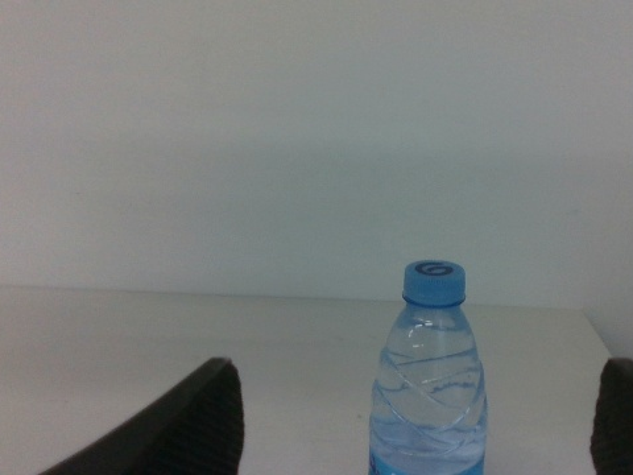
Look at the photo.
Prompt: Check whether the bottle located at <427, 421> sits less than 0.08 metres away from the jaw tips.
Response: no

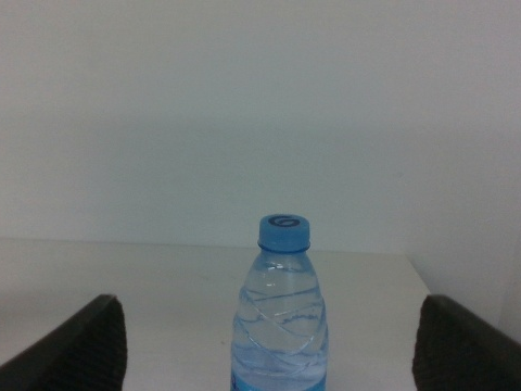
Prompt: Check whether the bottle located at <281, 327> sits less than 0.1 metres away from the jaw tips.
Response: no

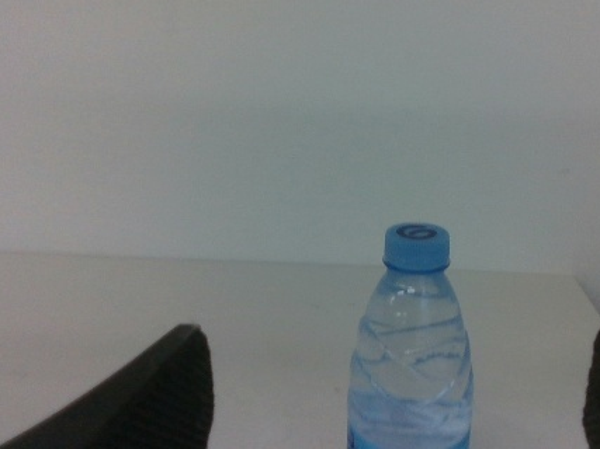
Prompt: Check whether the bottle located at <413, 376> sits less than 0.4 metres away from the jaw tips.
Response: yes

